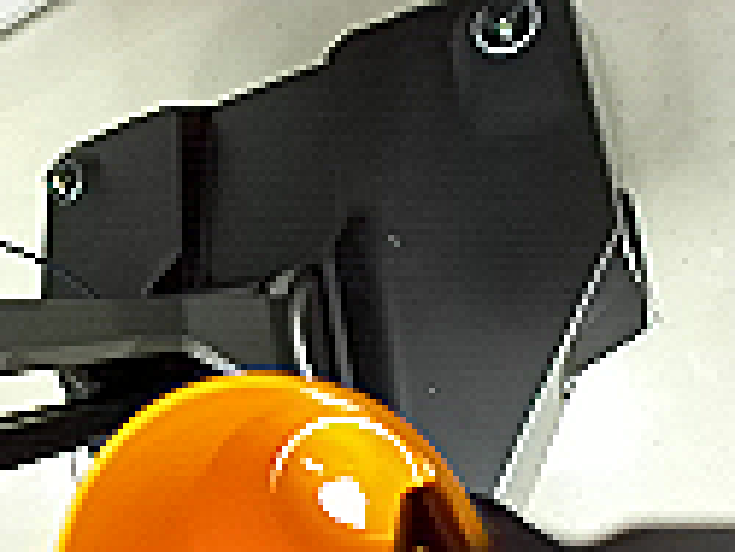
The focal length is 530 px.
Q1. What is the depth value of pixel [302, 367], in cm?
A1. 38.2 centimetres.

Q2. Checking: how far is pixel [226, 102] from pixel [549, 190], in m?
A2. 0.403 metres.

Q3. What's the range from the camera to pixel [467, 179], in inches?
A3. 17.4 inches.

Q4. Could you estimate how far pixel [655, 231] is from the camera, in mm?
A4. 647 millimetres.

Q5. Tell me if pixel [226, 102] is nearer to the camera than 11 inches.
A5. Nope.

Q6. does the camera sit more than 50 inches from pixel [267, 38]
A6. Nope.

